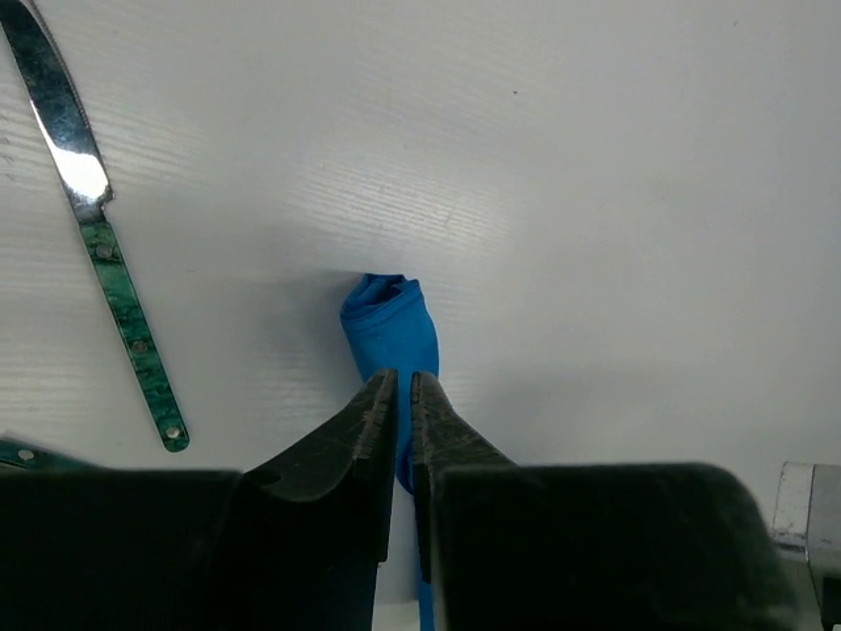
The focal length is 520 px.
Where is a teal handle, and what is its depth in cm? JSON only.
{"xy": [100, 239], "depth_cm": 22.7}
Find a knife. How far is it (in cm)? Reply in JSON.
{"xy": [59, 115], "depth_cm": 21.3}
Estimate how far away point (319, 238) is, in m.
0.277
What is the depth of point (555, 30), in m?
0.320
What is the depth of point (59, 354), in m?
0.231
